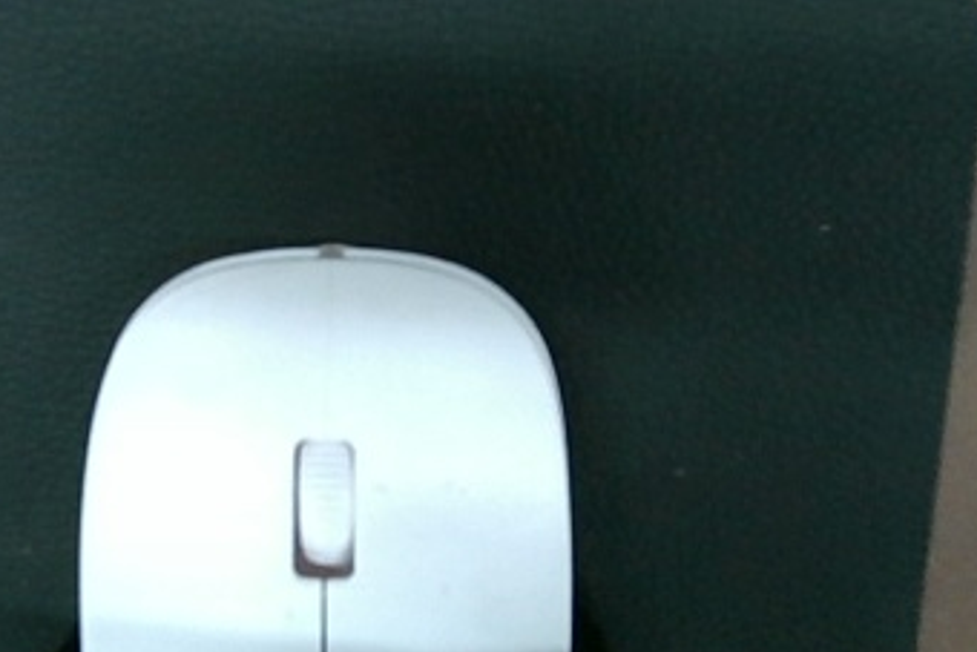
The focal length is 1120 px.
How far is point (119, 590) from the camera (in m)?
0.130
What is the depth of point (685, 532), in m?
0.146
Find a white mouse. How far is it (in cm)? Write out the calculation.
Location: (326, 509)
Endpoints: (81, 604), (570, 604)
Size in the image = 570 - 81 = 489 px
Actual size ~ 5.8 cm
Distance = focal length * actual size / size in the image = 1120 * 5.8 / 489 = 13.3 cm
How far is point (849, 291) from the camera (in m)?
0.140
